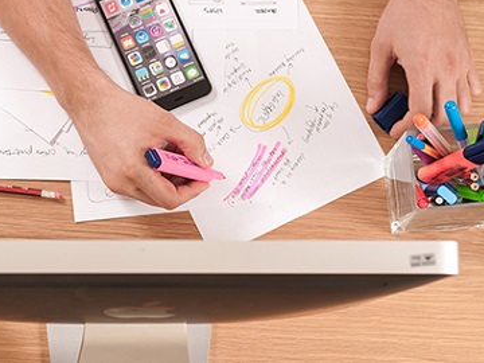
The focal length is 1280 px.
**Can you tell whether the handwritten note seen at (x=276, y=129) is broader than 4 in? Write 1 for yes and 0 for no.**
1

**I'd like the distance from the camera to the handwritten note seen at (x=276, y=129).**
1301 mm.

